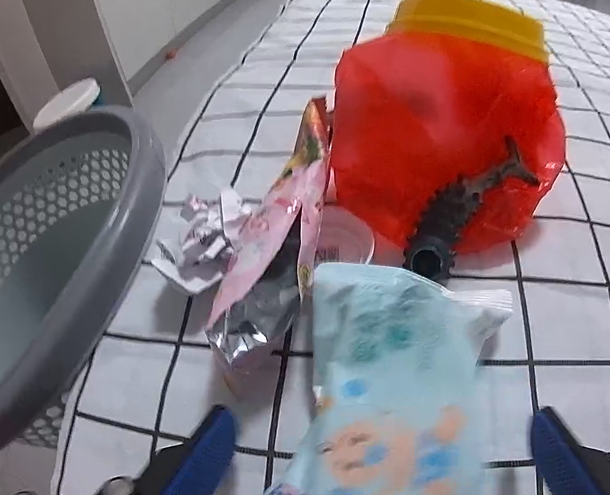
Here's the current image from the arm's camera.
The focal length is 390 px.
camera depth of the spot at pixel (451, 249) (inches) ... 5.8
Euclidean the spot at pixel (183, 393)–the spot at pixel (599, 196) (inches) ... 9.0
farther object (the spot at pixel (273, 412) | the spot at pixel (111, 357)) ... spot at pixel (111, 357)
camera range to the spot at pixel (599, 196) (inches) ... 6.7
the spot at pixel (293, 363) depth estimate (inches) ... 5.5
